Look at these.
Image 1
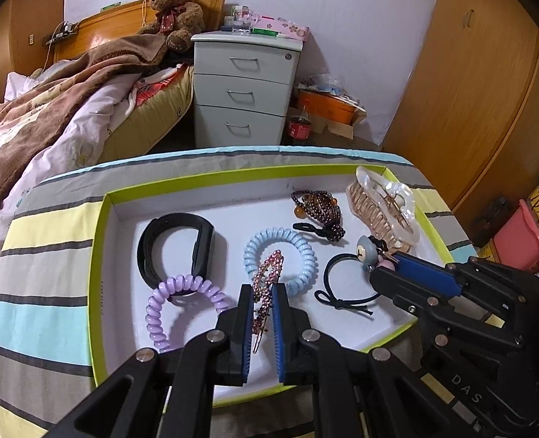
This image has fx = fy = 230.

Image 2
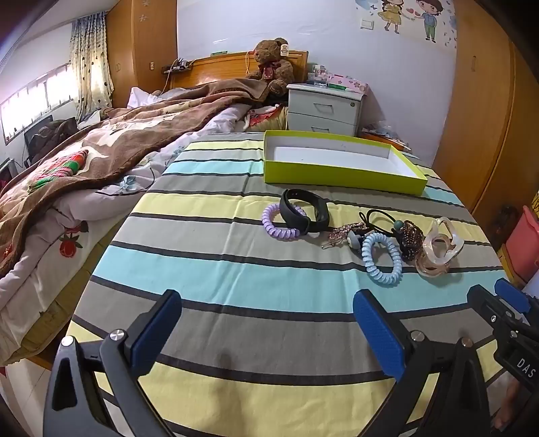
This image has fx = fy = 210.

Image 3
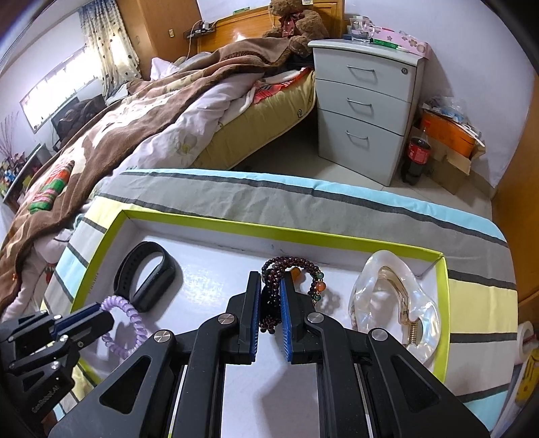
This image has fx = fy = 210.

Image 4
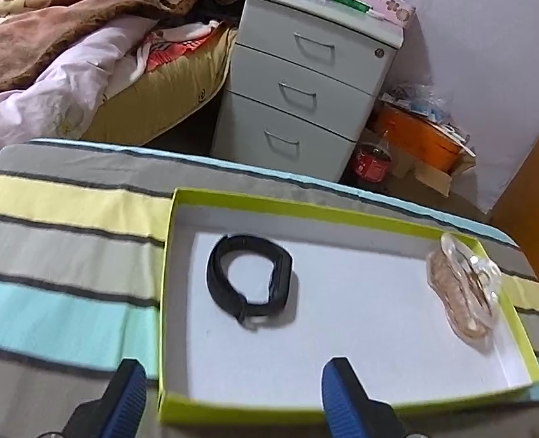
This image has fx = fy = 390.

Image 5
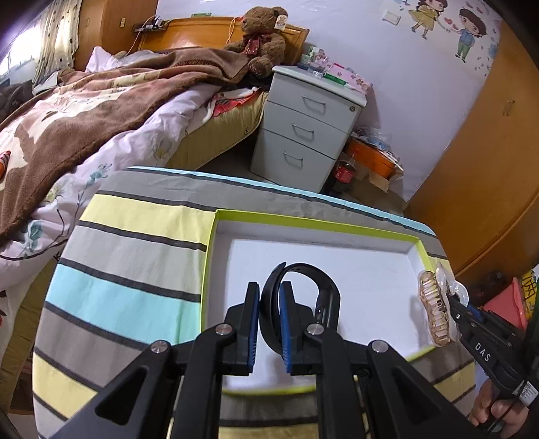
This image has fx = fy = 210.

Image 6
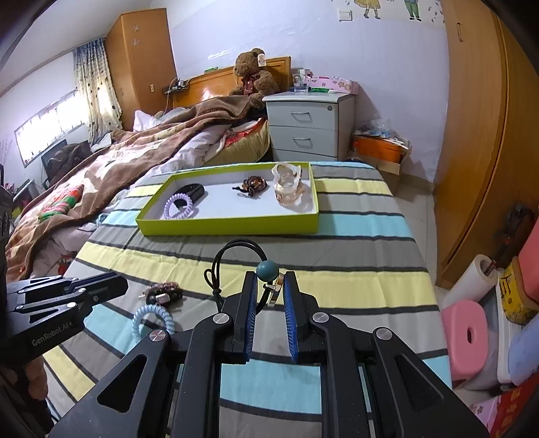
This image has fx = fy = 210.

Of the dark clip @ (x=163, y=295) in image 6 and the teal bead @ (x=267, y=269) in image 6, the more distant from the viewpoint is the dark clip.
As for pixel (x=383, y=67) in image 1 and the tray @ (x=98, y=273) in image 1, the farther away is pixel (x=383, y=67) in image 1.
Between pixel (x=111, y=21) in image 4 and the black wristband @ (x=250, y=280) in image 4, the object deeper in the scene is pixel (x=111, y=21) in image 4.
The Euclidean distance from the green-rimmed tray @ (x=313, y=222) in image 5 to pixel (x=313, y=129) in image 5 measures 29.6 in.
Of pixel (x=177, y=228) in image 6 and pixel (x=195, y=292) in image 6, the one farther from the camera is pixel (x=177, y=228) in image 6.
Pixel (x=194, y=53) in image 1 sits 25.9 in from the camera.
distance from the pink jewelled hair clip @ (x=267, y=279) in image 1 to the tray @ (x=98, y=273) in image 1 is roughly 4.2 in
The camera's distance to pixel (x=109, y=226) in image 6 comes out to 13.5 in.
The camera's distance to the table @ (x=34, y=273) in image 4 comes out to 8.4 in.
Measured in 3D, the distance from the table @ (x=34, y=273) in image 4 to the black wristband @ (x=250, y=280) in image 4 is 5.6 in.
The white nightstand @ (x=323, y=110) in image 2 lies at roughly 36.3 in from the camera.
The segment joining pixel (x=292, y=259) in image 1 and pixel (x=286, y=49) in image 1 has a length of 30.5 in.
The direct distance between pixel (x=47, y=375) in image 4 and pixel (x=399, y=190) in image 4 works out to 47.7 in.
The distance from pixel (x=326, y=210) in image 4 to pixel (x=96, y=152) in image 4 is 8.0 in.
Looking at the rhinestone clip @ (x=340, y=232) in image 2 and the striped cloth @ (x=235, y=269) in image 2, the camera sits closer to the striped cloth.
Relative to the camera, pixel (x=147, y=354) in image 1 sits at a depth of 2.4 in.
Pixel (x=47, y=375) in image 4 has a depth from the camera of 6.7 in.
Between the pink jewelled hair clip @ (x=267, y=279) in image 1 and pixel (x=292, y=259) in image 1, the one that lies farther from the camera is pixel (x=292, y=259) in image 1.
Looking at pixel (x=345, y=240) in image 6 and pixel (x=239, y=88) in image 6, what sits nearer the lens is pixel (x=345, y=240) in image 6.
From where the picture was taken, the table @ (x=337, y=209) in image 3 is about 6.7 in away.
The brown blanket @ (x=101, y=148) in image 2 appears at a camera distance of 24.7 in.
